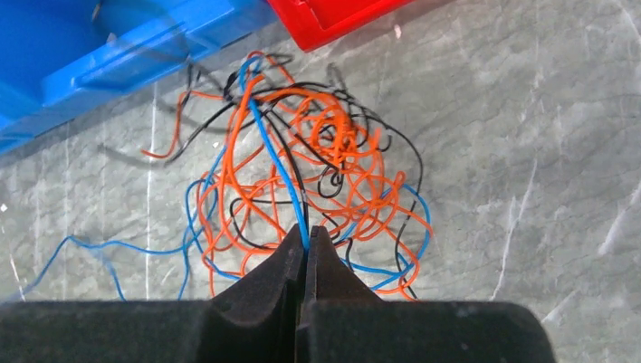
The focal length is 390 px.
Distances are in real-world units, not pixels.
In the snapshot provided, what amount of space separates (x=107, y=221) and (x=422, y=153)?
22.7cm

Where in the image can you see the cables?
(331,149)

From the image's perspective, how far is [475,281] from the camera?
0.709 ft

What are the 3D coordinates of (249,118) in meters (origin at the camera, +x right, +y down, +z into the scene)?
(-0.044, -0.039, 0.243)

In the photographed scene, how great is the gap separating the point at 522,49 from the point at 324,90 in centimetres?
10.6

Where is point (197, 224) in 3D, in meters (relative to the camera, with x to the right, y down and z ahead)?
(-0.082, 0.029, 0.264)

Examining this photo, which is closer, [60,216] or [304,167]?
[304,167]

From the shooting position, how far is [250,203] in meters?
0.25

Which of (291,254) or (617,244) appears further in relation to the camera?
(617,244)

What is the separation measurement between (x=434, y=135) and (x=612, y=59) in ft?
0.29

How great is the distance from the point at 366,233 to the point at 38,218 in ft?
0.84

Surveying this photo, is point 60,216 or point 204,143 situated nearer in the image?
point 204,143

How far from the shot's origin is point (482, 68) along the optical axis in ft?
0.67

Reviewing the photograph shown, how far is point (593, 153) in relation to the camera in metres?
0.19

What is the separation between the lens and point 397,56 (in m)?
0.21

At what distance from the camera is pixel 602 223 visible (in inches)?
7.68

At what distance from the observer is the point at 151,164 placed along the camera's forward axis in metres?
0.27

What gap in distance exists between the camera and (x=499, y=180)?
0.21m
